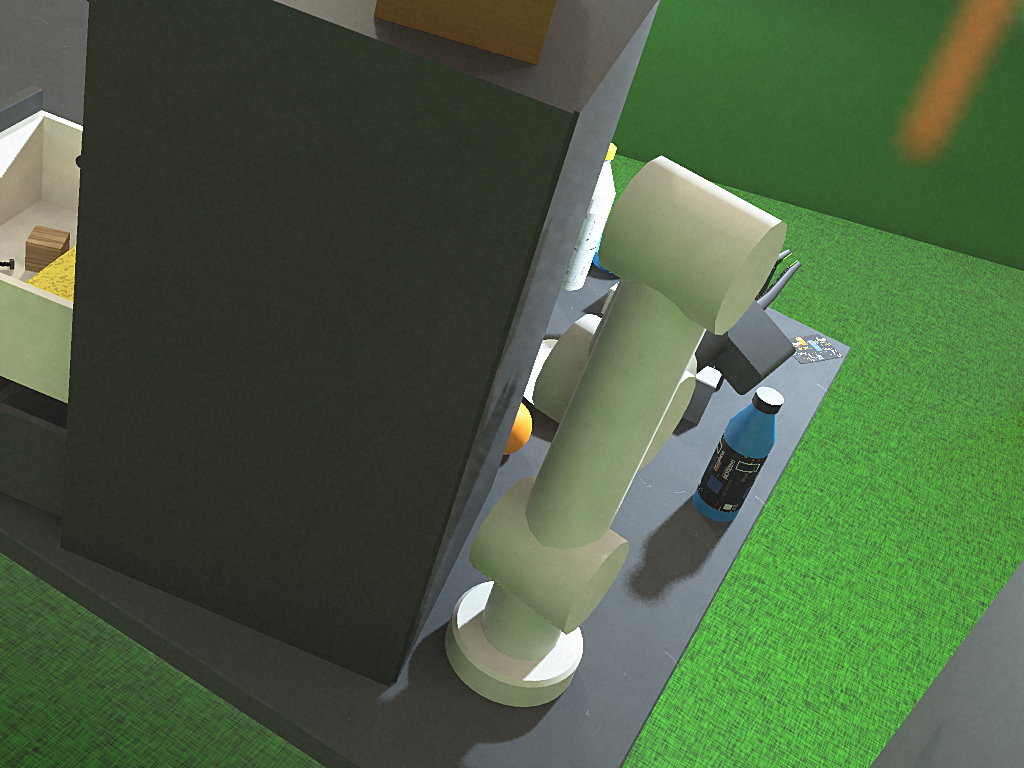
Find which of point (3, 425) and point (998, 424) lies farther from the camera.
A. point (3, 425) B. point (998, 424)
B
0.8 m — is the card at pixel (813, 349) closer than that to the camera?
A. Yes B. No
B
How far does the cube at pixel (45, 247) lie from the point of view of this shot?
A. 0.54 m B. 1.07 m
B
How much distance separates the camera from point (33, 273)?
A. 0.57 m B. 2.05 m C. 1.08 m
C
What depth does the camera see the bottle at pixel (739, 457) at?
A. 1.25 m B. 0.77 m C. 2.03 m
A
